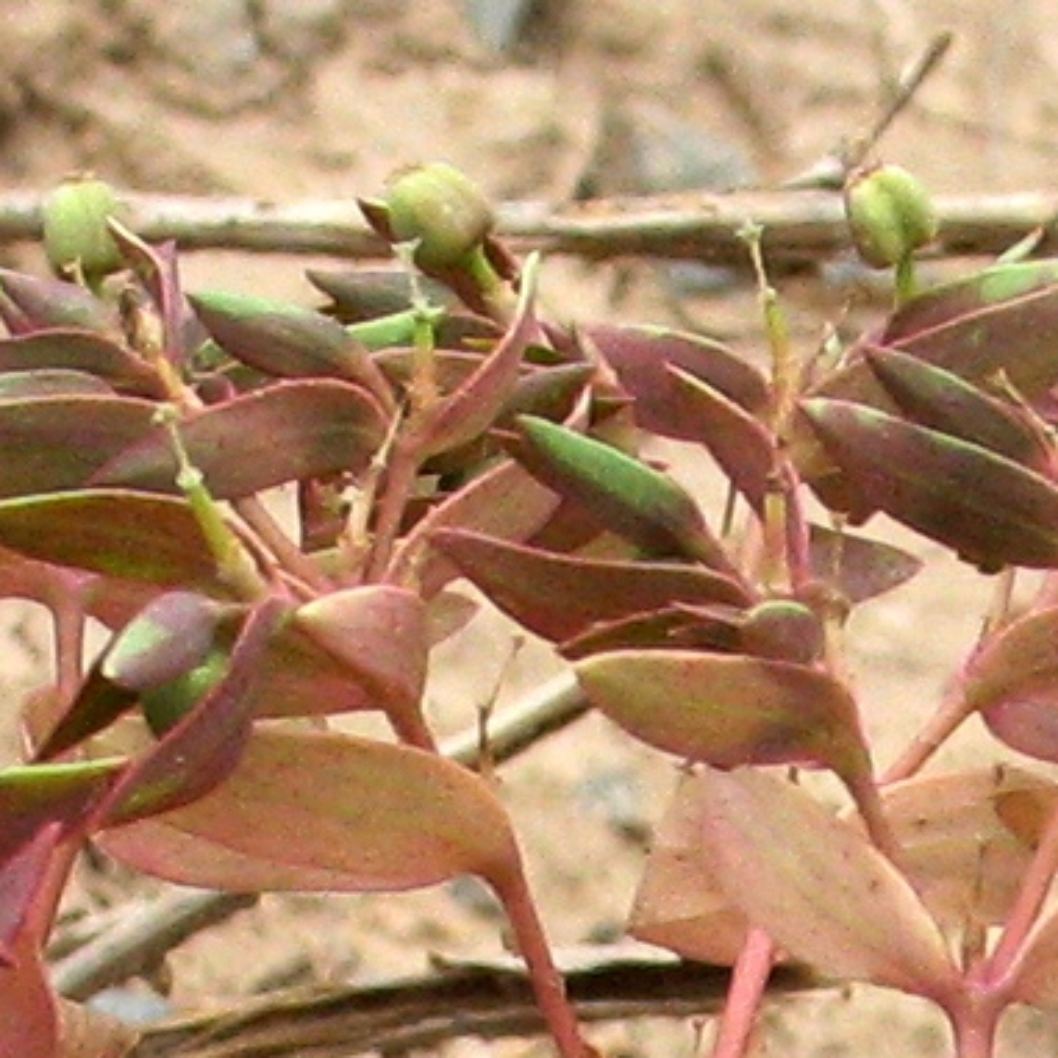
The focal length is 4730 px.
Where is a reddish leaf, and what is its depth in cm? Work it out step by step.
Location: (326, 820)
Edges: (98, 837), (504, 809)
Size in the image = √((504 - 98)² + (837 - 809)²) = 407 px
Actual size ≈ 1.4 cm
Distance = focal length × actual size / size in the image = 4730 × 1.4 / 407 = 16.3 cm
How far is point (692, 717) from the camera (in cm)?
15.6
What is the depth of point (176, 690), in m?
0.15
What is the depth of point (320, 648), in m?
0.16
